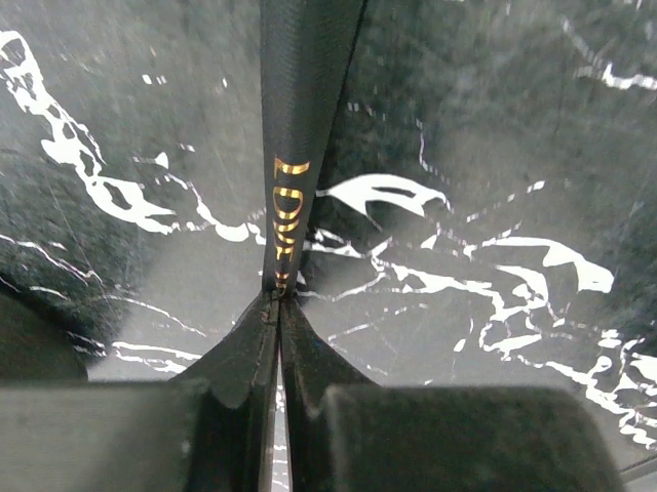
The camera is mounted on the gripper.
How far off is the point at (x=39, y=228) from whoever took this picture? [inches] 5.6in.
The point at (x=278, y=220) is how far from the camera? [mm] 116mm.
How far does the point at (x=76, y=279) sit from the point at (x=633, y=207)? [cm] 17.3cm.
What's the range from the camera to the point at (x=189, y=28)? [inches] 3.6in.
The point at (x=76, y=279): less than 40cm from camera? Yes.
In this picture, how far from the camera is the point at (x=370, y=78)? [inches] 3.7in.
